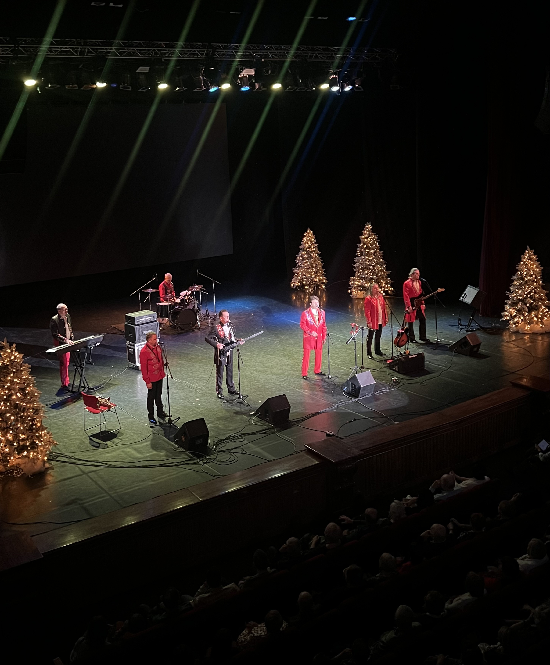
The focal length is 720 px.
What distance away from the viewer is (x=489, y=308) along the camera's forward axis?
1466 cm

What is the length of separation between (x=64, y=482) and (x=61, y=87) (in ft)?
26.7

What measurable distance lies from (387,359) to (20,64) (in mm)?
7755

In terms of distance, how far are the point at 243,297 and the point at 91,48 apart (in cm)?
684

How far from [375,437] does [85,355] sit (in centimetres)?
486

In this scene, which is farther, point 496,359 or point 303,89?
point 303,89

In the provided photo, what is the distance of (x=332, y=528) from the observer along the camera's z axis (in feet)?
20.2

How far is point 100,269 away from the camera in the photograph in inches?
665

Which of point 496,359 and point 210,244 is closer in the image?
point 496,359

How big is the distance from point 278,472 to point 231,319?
306 inches

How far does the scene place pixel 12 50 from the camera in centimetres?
1169

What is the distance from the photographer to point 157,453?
879cm

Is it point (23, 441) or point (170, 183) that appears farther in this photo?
point (170, 183)

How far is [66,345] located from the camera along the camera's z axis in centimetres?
1040

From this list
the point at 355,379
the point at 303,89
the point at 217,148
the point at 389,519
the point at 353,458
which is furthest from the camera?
the point at 217,148

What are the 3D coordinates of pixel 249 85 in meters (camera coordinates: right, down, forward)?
(-0.50, -4.76, 13.94)

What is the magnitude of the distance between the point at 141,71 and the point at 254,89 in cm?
240

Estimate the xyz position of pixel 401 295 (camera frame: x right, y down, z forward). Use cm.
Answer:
(297, -87, 1703)

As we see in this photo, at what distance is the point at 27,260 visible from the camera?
15.9m

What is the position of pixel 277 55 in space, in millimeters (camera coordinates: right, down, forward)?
(47, -5319, 13867)

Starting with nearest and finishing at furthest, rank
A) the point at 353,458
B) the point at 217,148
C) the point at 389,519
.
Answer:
1. the point at 389,519
2. the point at 353,458
3. the point at 217,148

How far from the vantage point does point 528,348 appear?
1241 centimetres

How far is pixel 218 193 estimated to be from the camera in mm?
18422
